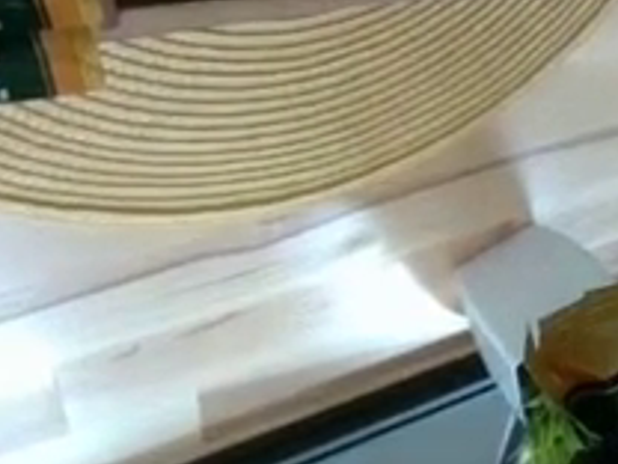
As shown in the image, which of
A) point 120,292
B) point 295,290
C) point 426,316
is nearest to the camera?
point 120,292

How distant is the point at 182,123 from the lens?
0.350m

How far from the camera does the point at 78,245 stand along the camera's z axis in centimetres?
36.9

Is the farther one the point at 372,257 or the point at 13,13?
the point at 372,257

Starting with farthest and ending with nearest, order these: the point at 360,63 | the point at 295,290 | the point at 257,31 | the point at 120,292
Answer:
the point at 295,290, the point at 120,292, the point at 360,63, the point at 257,31

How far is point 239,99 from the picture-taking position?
0.354 metres

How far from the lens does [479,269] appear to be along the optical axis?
471 mm

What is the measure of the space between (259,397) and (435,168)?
14.1 centimetres

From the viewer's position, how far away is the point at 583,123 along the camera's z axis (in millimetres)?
446

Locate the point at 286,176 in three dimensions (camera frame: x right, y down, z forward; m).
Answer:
(-0.006, -0.020, 0.386)

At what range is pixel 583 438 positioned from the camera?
9.9 centimetres

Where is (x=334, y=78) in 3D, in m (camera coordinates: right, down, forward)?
(0.011, -0.055, 0.364)

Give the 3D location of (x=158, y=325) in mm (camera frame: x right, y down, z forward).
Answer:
(-58, 39, 413)

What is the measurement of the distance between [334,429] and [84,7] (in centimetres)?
30.2

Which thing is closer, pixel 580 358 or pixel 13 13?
pixel 580 358

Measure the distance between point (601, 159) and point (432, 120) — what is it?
0.386ft

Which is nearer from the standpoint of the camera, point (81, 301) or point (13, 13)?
point (13, 13)

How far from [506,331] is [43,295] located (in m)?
0.192

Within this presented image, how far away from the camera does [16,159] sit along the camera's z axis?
13.11 inches

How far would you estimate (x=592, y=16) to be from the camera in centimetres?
39.9

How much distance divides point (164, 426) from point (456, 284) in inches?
6.01

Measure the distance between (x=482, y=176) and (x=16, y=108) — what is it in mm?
200

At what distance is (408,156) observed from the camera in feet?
1.329
